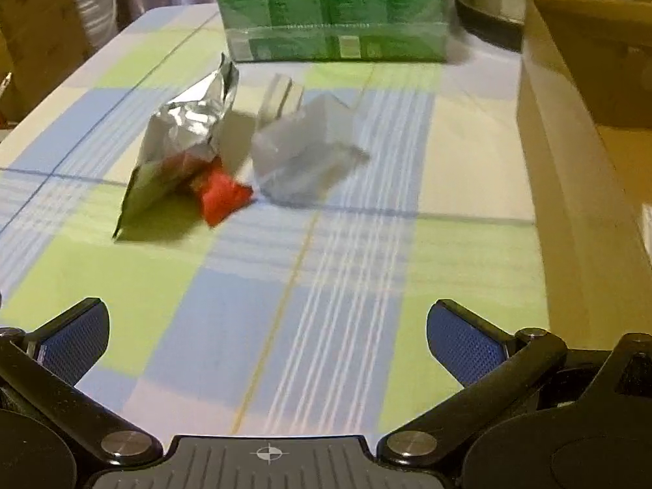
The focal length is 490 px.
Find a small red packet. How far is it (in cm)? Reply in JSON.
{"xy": [221, 195], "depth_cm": 38.4}
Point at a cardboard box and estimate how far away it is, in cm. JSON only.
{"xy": [619, 142], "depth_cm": 36.3}
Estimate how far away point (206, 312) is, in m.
0.315
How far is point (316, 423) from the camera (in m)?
0.242
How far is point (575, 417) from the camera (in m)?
0.056
